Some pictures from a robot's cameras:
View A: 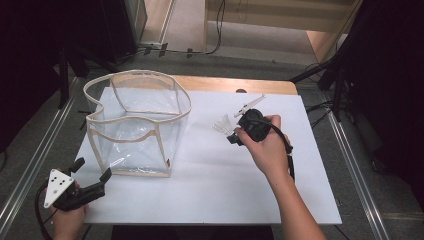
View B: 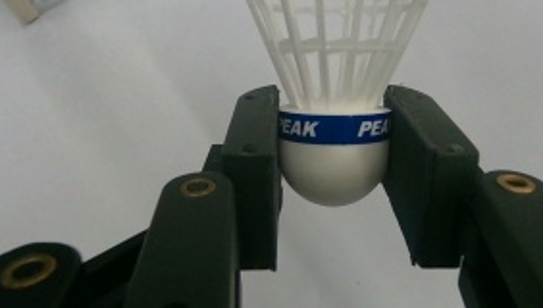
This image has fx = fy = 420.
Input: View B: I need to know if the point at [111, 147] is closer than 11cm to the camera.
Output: No
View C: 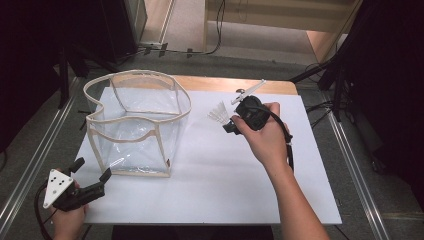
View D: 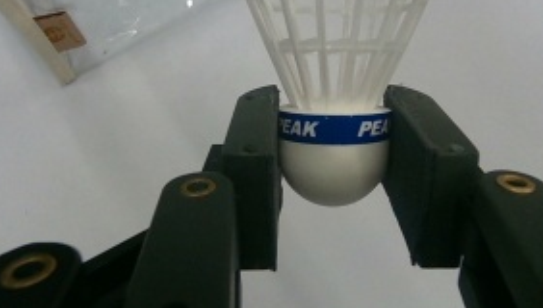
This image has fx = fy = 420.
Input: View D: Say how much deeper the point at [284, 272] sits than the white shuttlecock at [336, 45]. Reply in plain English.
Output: The point at [284, 272] is more remote from the camera than the white shuttlecock at [336, 45] by 16.4cm.
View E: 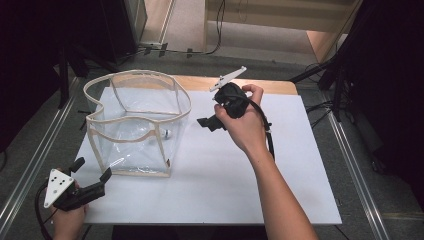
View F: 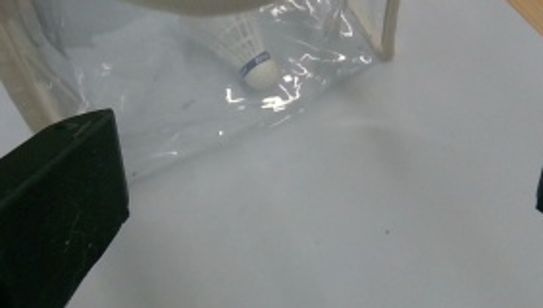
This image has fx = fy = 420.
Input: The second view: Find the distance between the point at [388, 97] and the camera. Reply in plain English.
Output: The z-distance from the camera to the point at [388, 97] is 10.2cm.
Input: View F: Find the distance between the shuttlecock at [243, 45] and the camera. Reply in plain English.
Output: The depth of the shuttlecock at [243, 45] is 33.5cm.
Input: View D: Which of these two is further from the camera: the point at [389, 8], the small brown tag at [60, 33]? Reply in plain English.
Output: Out of the point at [389, 8] and the small brown tag at [60, 33], the one further from the camera is the small brown tag at [60, 33].
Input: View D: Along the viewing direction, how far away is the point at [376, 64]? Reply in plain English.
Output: The distance from the camera to the point at [376, 64] is 9.0cm.
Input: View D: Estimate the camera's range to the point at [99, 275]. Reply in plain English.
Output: The depth of the point at [99, 275] is 7.0cm.
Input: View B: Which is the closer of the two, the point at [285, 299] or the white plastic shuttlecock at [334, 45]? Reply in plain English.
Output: The point at [285, 299] and the white plastic shuttlecock at [334, 45] differ in depth, and the closer of them is the white plastic shuttlecock at [334, 45].
